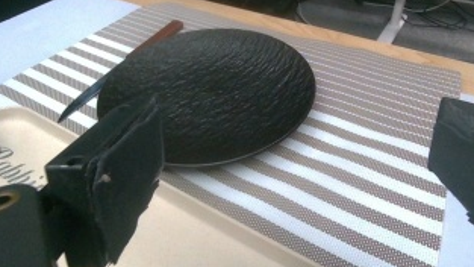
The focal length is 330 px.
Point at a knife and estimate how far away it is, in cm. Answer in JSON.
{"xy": [82, 100], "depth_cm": 34.0}
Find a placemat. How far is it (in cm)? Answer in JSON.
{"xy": [339, 193], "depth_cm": 25.2}
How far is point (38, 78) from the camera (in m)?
0.374
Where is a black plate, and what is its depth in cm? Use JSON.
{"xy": [229, 78], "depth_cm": 35.1}
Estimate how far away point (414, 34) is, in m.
1.653
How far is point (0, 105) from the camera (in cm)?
33.9
